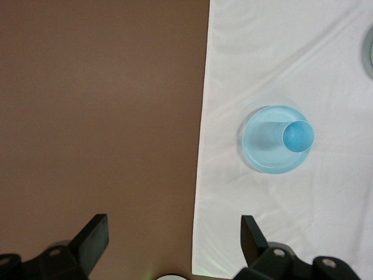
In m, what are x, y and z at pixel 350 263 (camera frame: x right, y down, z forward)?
(0.475, 0.355, 0.659)

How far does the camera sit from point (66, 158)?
2.079 feet

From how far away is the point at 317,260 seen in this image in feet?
0.323

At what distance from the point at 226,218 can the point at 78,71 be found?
0.574 metres

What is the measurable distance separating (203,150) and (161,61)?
259mm

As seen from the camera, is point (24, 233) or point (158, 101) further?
point (24, 233)

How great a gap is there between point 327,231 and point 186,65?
613 millimetres

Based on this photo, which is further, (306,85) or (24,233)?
(24,233)

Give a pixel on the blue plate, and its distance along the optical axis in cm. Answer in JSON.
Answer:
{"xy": [263, 153], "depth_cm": 61.2}

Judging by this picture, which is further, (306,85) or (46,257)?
(306,85)

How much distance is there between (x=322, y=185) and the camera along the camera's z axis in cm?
62.6

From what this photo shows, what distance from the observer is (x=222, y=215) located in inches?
25.53

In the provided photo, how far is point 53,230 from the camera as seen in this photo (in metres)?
0.671

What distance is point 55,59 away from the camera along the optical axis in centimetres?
59.1

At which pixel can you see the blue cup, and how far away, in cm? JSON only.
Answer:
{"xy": [299, 135], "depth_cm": 55.4}

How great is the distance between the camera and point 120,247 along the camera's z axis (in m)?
0.674

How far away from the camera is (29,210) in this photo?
2.169ft

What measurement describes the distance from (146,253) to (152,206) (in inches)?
6.04

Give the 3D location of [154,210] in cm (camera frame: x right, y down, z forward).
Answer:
(-9.9, 19.6, 65.2)
